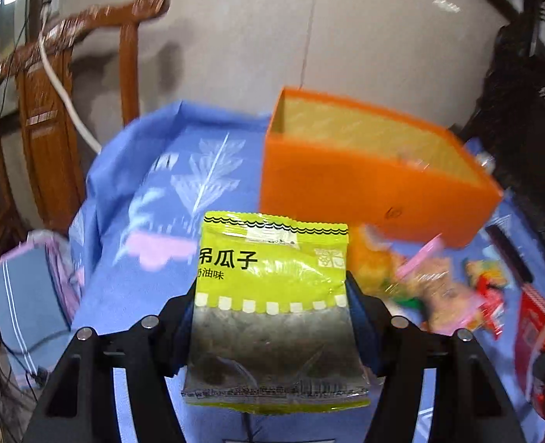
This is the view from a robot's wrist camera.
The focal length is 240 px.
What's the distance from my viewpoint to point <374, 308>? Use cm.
8.4cm
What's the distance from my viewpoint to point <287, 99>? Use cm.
37.7cm
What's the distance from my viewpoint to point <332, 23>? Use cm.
35.1cm
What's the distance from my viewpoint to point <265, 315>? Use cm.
9.2cm
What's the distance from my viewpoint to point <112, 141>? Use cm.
32.2cm
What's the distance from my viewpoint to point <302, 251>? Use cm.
11.0cm
